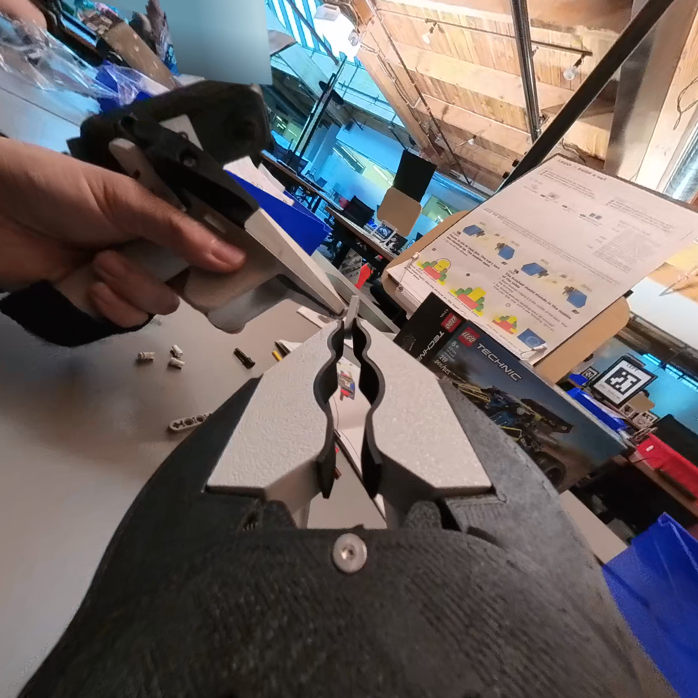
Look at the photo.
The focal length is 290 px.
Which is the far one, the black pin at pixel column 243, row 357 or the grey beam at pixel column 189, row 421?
The black pin.
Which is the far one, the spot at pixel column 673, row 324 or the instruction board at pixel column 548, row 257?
The spot at pixel column 673, row 324.
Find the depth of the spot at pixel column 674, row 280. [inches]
187.0 in.
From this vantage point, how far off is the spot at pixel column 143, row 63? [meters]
1.225 m.
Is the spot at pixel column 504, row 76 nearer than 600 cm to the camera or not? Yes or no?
Yes.
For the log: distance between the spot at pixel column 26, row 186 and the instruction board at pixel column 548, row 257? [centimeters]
59.3 cm.
